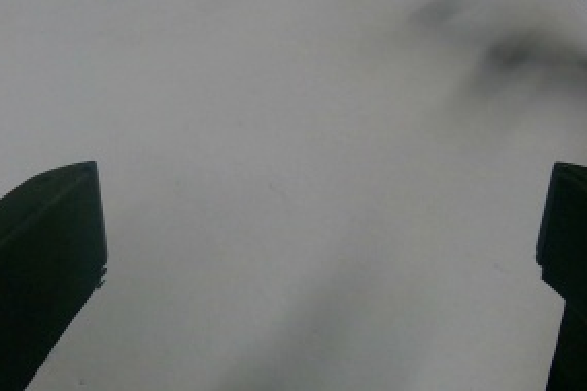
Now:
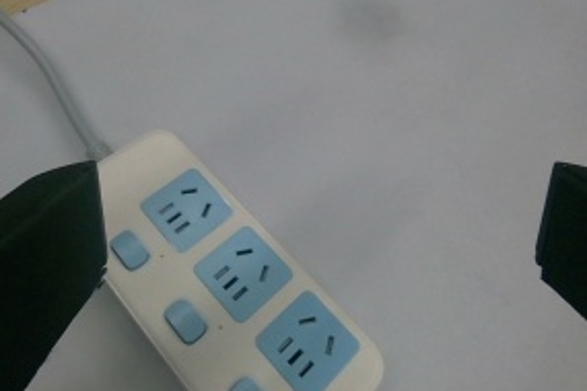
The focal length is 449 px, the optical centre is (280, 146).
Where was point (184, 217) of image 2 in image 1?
out of view
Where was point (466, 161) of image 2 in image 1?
[194, 78]
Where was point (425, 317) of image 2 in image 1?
hidden
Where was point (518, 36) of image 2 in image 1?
out of view
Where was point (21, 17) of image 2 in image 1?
out of view
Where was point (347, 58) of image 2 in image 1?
out of view
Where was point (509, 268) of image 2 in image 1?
[220, 175]
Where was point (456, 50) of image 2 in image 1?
out of view
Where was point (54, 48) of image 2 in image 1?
out of view
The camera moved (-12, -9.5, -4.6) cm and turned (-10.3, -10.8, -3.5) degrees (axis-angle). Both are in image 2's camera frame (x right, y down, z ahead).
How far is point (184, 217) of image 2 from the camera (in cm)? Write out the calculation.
Same point in image 1: out of view, so can't triangulate
Depth ≈ 21.7 cm
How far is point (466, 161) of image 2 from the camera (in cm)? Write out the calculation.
Same point in image 1: (194, 78)
Lens distortion: small
With the camera's turn undone = (194, 78) rotated by (10.3, 10.8, 3.5) degrees = (285, -9)
Disparity in x = 285 - 466 = -181 px
Pixels from centre = 285 - 280 = 5 px
Depth = (focal length × move right - pixels from centre × move ahead) / disparity = (449 × (-12) - 5 × (-4.6)) / (-181) = (-5388 - (-23)) / (-181) = -5365 / (-181) = 29.6 cm
